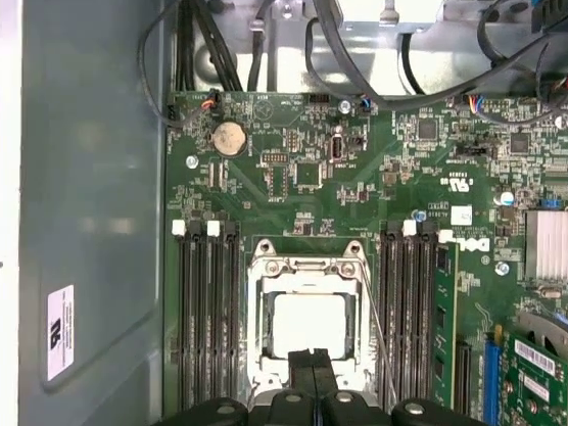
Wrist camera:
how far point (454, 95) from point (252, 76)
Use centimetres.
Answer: 12.6 cm
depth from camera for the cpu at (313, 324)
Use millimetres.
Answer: 245 mm
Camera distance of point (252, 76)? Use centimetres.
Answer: 26.3 cm
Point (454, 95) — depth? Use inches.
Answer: 9.5 in
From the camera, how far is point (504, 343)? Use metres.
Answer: 0.236 m
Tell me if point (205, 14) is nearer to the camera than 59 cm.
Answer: Yes
